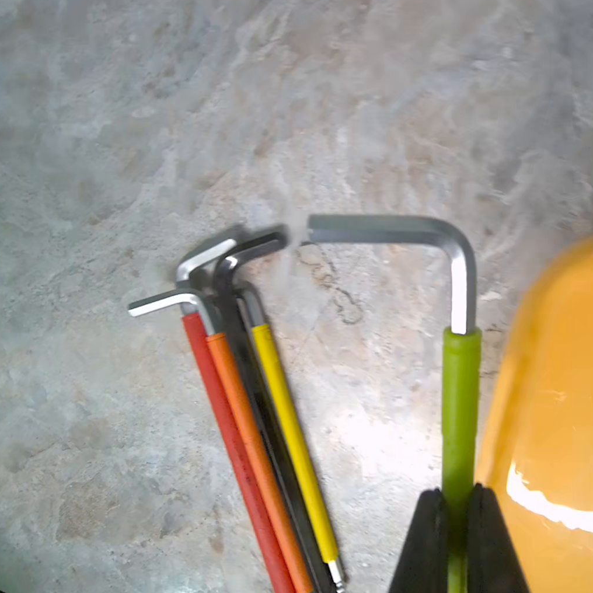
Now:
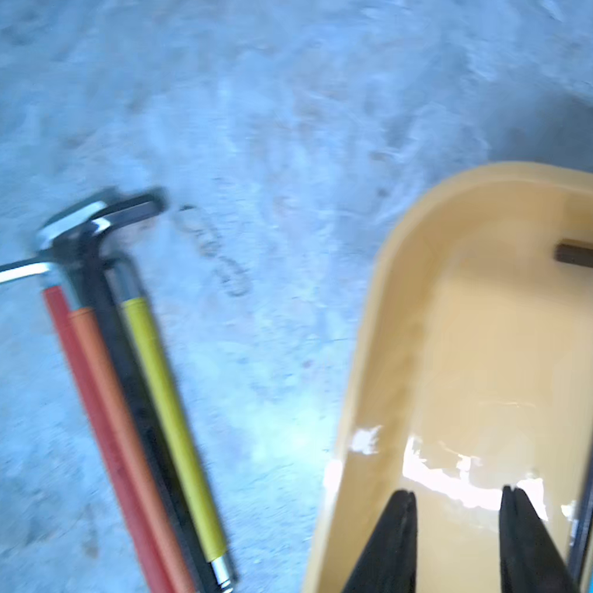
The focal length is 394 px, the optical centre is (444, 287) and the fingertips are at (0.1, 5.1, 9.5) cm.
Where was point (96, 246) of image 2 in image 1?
[230, 278]
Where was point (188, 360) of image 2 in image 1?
[306, 381]
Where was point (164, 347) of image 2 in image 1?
[285, 368]
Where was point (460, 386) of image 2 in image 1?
[562, 414]
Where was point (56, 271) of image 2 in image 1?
[196, 300]
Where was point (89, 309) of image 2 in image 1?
[222, 334]
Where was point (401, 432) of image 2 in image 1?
[507, 455]
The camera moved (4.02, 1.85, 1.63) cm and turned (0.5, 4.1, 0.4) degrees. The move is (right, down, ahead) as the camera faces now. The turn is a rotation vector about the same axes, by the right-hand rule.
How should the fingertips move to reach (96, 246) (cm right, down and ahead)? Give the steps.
Match in image 1: (230, 278)
Lens distortion: small
Without the rotation = (230, 278) rotated by (-0.5, -4.1, -0.4) degrees = (192, 283)
Shift in x = 192 − 96 = 96 px
Pixels from centre = 192 − 444 = -252 px
Depth = (focal length × move right − pixels from centre × move ahead) / shift = (394 × 4.02 − (-252) × 1.63) / 96 = (1583.88 − (-410.76)) / 96 = 1994.64 / 96 = 20.8 cm
Right of the camera ≈ -18.5 cm
Down from the camera ≈ -2.0 cm
Offset = (right, down, depth) − fingertips = (-18.5, -2.0, 20.8) − (0.1, 5.1, 9.5) = (-18.6, -7.1, 11.3) cm
Between the fingers? no
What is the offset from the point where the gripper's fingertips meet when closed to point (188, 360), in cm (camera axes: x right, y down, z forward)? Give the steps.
Match in image 1: (306, 381)
Lens distortion: small
Without the rotation = (306, 381) rotated by (-0.5, -4.1, -0.4) degrees = (274, 388)
Shift in x = 274 − 188 = 86 px
Pixels from centre = 274 − 444 = -170 px
Depth = (focal length × move right − pixels from centre × move ahead) / shift = (394 × 4.02 − (-170) × 1.63) / 86 = (1583.88 − (-277.1)) / 86 = 1860.98 / 86 = 21.6 cm
Right of the camera ≈ -14.1 cm
Down from the camera ≈ 3.8 cm
Offset = (right, down, depth) − fingertips = (-14.1, 3.8, 21.6) − (0.1, 5.1, 9.5) = (-14.2, -1.3, 12.1) cm
Between the fingers? no
